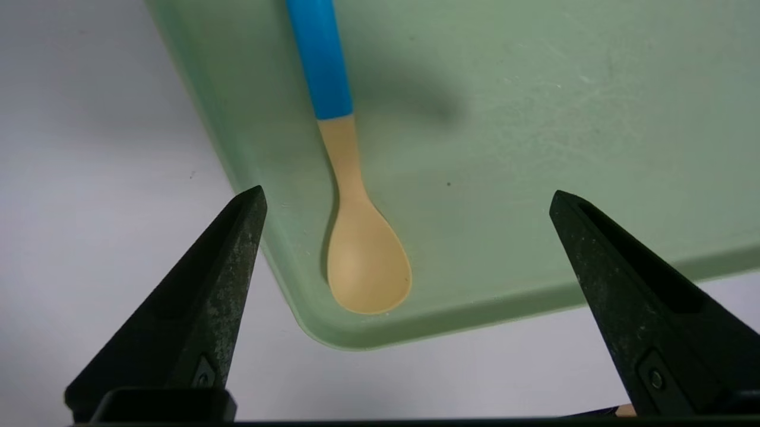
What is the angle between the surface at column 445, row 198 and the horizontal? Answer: 1 degree
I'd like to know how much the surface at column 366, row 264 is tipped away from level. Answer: 8 degrees
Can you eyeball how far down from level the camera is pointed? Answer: 59 degrees
